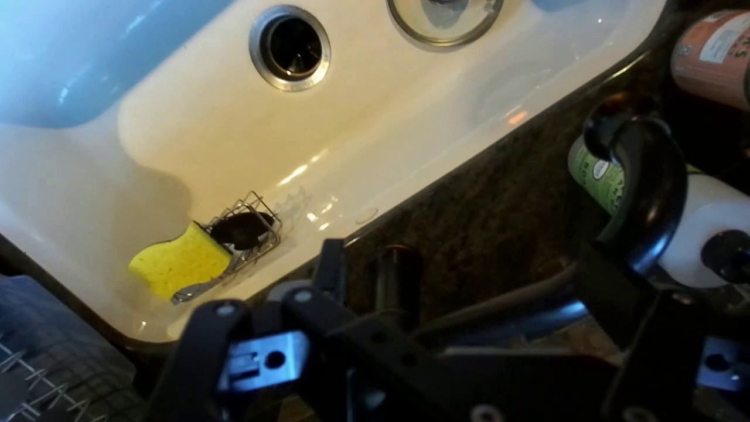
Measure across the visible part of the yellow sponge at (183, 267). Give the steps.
Actual size ≈ 6.5 cm
Edges: (168, 241), (192, 284)
Size in pixels = √((192 - 168)² + (284 - 241)²) = 49 px
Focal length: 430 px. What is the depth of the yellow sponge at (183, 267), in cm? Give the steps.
Distance from the camera = focal length · actual size / size in pixels = 430 · 6.5 / 49 = 57.0 cm
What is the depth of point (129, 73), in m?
0.612
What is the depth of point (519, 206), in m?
0.450
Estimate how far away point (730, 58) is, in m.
0.310
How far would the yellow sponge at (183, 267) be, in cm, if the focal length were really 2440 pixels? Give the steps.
Distance from the camera = focal length · actual size / size in pixels = 2440 · 6.5 / 49 = 323.7 cm
